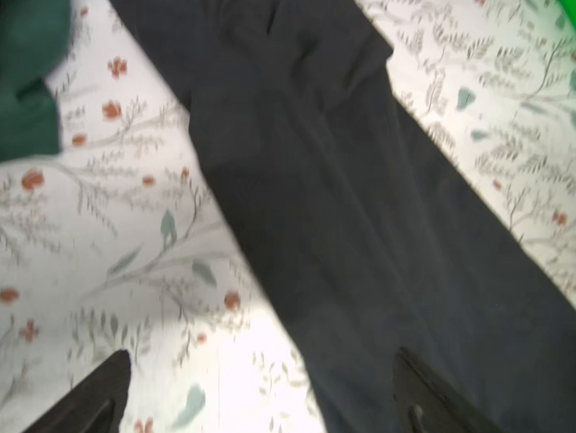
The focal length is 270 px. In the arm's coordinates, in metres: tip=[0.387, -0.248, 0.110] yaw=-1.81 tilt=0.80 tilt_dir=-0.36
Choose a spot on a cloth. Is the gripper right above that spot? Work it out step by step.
Cloth: pixel (332, 182)
Where the gripper would land: (240, 339)
Gap right in the image ≈ 0.074 m
Gap up in the image ≈ 0.111 m
Image right, in the arm's axes = (cos(yaw), sin(yaw)) = (cos(-1.81), sin(-1.81)) = (-0.237, -0.972)
Image up, in the arm's axes = (-sin(yaw), cos(yaw)) = (0.972, -0.237)
Move = gap right * image right + gap up * image up = 0.074 * (-0.237, -0.972) + 0.111 * (0.972, -0.237) = (0.090, -0.098) m
Target = tip + move = (0.387, -0.248) + (0.090, -0.098) = (0.477, -0.346) m
Length of the move = sqrt(0.090^2 + (-0.098)^2) = 0.133 m
Lined up (within 0.02 m)? 0.133 >= 0.02, so no
